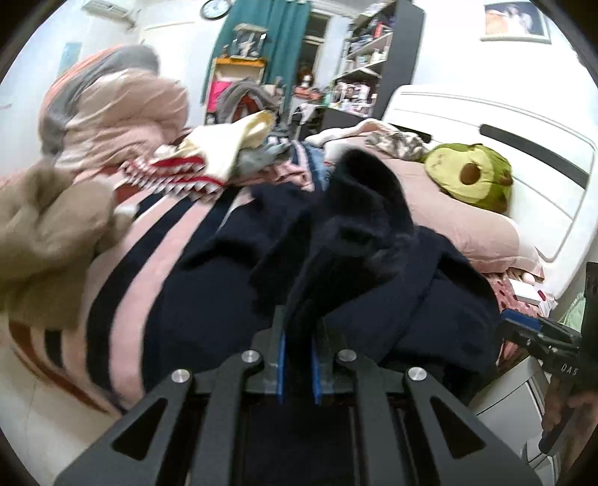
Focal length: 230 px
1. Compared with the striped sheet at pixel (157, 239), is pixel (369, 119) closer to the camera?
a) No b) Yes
a)
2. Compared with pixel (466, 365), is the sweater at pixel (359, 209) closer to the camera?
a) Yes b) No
a)
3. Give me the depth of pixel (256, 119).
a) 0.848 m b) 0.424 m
b)
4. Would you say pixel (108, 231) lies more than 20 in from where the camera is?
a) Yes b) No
b)
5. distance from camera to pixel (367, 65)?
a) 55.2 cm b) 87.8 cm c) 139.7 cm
c)
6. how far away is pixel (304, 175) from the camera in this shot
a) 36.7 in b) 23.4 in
b)
